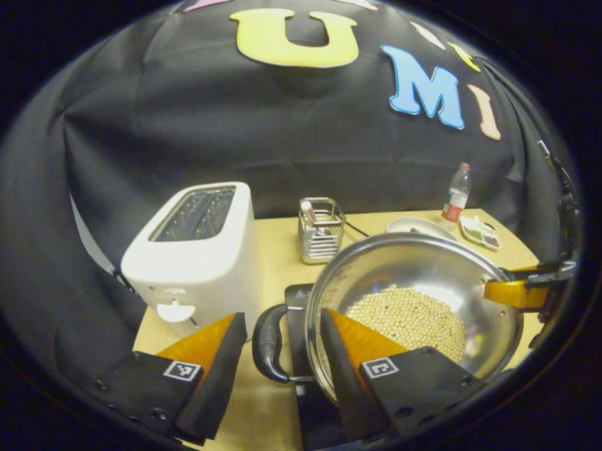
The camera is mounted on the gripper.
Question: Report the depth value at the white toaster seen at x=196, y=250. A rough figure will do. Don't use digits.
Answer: six inches

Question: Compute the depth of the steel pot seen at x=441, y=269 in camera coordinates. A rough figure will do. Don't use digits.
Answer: nine inches

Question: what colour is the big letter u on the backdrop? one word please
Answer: yellow

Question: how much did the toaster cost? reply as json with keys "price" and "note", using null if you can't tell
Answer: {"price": null, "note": "can't tell the price from the photo"}

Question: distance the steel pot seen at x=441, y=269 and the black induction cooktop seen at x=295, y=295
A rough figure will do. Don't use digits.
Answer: nine inches

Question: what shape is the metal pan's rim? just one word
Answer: round

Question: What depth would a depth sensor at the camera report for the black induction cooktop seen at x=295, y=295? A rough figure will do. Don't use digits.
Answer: ten inches

